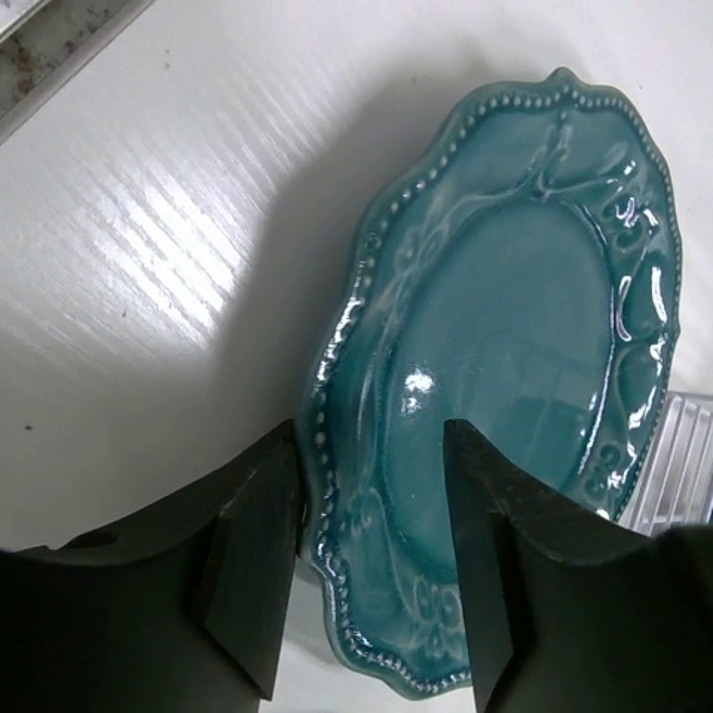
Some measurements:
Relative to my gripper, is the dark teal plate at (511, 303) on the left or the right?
It's right for the dark teal plate at (511, 303).
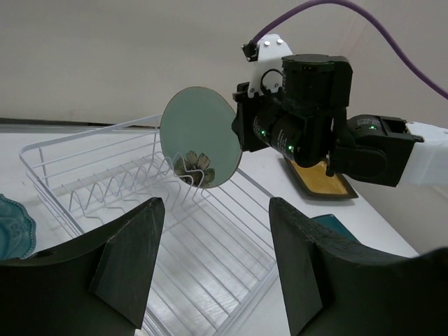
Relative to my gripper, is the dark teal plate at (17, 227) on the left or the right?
It's left for the dark teal plate at (17, 227).
